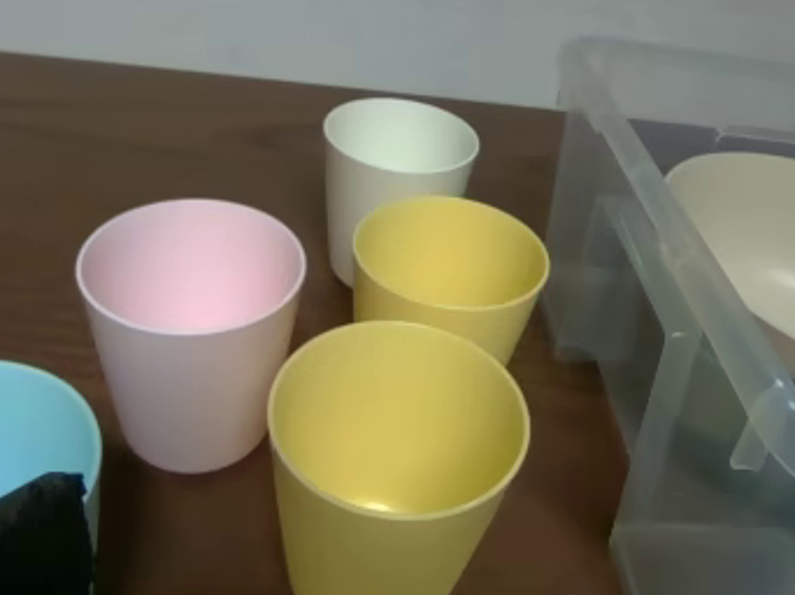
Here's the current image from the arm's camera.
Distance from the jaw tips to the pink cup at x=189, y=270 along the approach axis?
Something like 189 mm.

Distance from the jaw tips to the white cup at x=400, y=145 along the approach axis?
Something like 309 mm.

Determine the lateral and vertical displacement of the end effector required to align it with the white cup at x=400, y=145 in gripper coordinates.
Go 19 mm to the left and 58 mm down.

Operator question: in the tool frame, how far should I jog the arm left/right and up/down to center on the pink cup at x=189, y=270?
To center the pink cup at x=189, y=270 on the tool axis, the gripper moves 96 mm to the left and 68 mm down.

